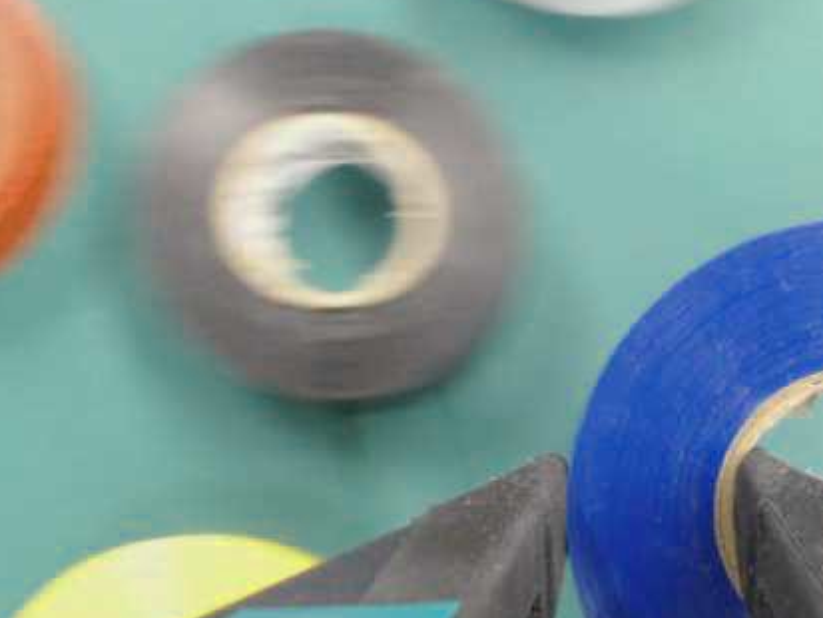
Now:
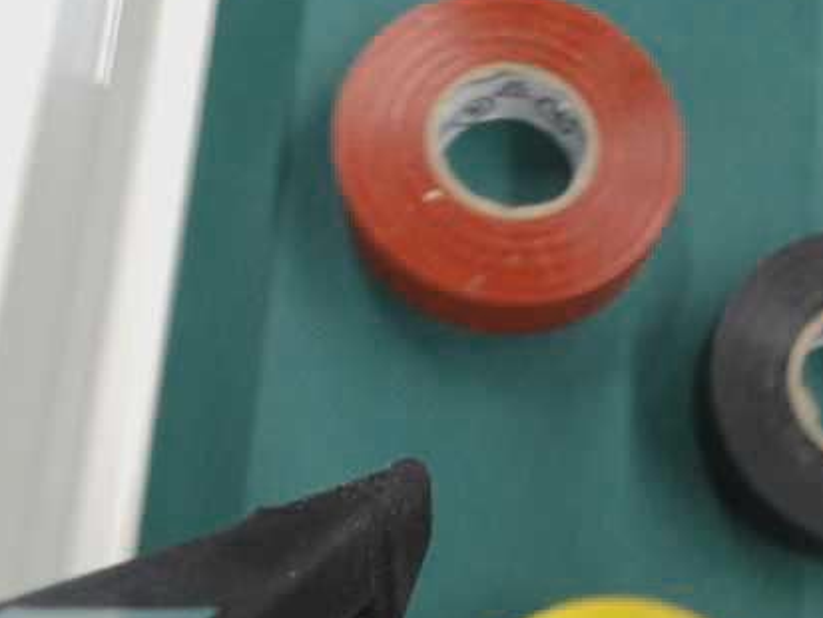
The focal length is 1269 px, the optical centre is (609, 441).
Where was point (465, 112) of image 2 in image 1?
out of view
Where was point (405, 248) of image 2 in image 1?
out of view
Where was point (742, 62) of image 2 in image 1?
out of view
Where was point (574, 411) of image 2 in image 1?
[56, 354]
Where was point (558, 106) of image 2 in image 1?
out of view
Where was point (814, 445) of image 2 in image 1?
[289, 308]
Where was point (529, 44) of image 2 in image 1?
out of view
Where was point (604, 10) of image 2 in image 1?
out of view
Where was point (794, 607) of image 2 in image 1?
[353, 476]
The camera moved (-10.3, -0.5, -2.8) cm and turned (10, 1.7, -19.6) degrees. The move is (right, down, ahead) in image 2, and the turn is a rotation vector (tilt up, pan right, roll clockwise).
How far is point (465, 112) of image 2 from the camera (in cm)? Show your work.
Match in image 1: out of view, so can't triangulate
Estimated depth: about 28.0 cm
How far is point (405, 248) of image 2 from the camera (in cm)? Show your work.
Match in image 1: out of view, so can't triangulate
Estimated depth: about 25.8 cm
